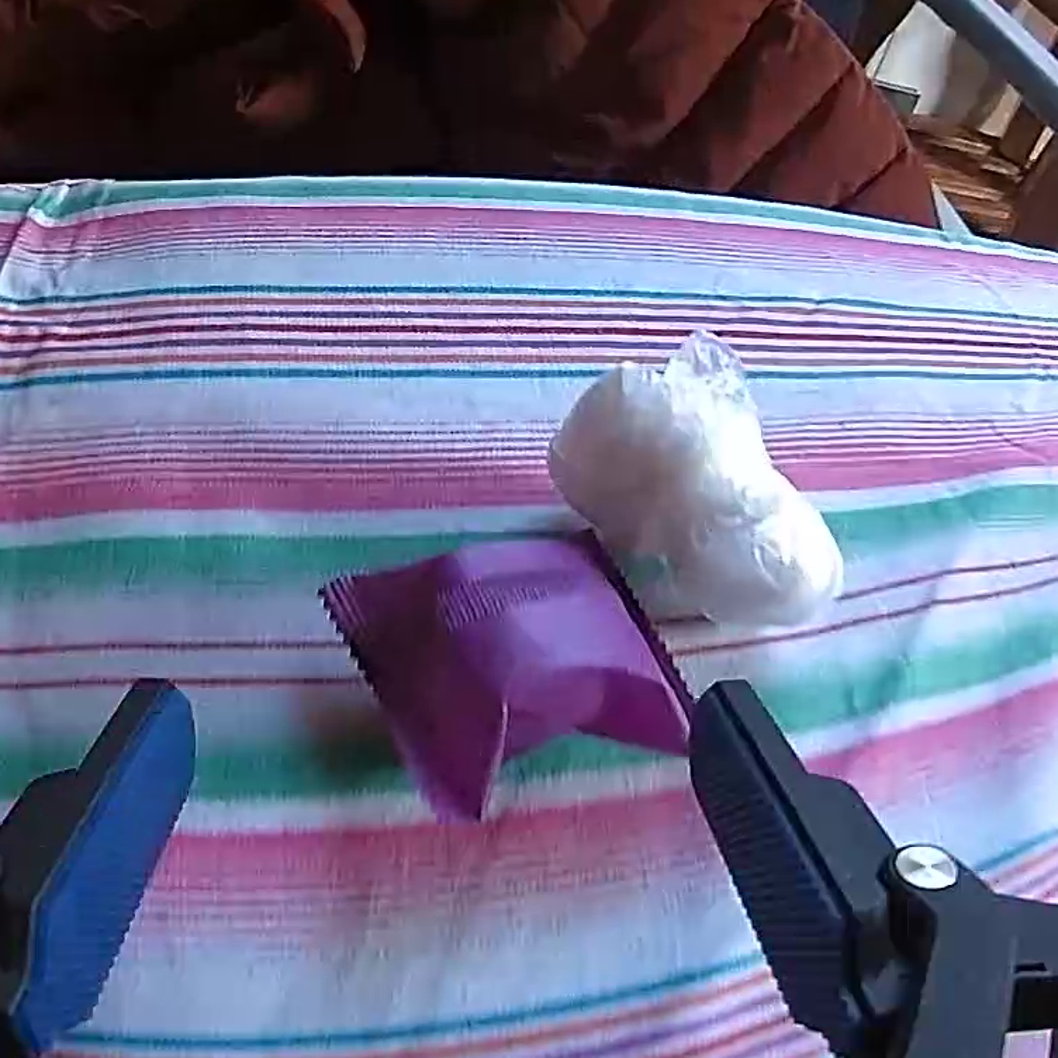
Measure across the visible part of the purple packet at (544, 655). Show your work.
True size ≈ 4.9 cm
Edges: (383, 707), (645, 623)
Apparent size = √((645 - 383)² + (707 - 623)²) = 275 px
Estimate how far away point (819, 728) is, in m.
0.175
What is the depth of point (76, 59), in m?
0.406
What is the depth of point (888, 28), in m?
0.972
